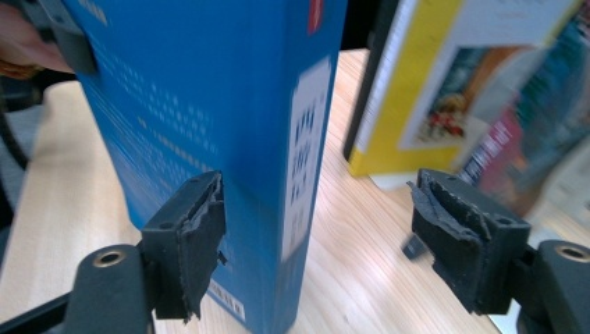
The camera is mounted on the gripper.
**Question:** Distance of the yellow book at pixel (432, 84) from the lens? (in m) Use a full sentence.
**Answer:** The range from the camera to the yellow book at pixel (432, 84) is 0.266 m.

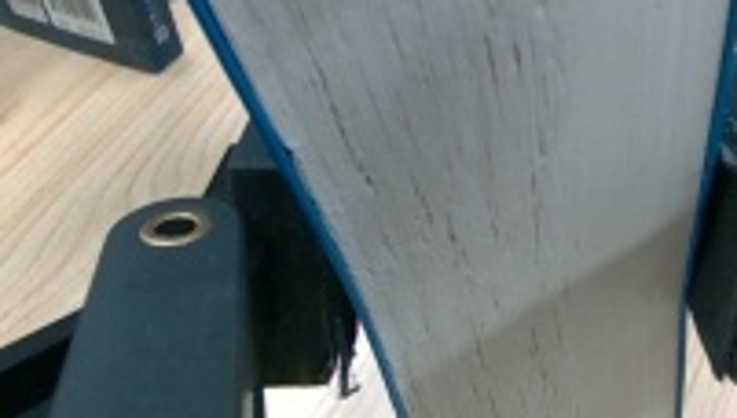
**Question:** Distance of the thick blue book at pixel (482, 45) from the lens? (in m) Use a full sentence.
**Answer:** The range from the camera to the thick blue book at pixel (482, 45) is 0.060 m.

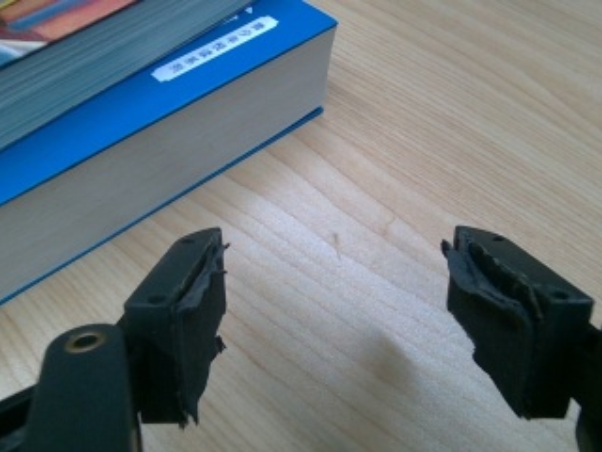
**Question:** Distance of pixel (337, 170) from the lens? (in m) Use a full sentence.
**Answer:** The range from the camera to pixel (337, 170) is 0.153 m.

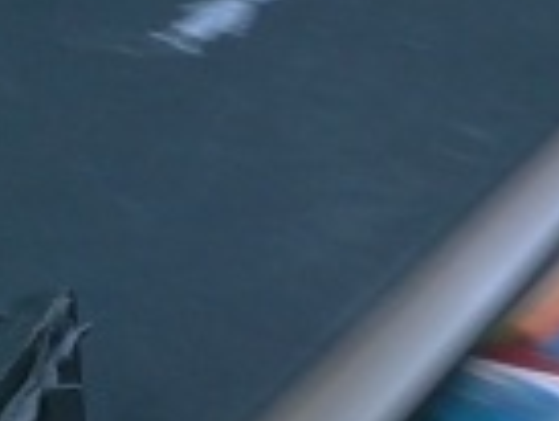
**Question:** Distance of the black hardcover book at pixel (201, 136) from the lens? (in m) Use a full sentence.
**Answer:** The range from the camera to the black hardcover book at pixel (201, 136) is 0.170 m.

